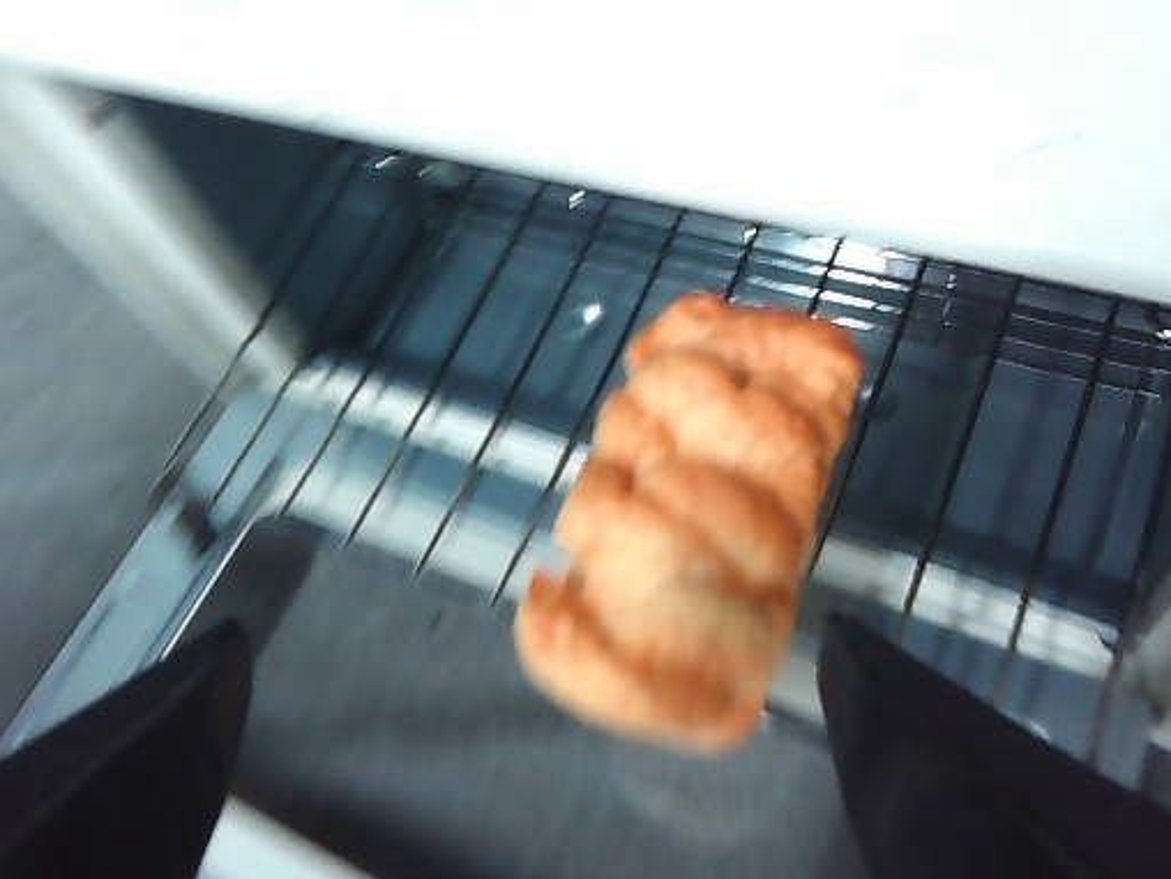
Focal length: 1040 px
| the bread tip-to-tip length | 0.098 m |
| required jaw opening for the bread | 0.052 m |
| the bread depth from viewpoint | 0.214 m |
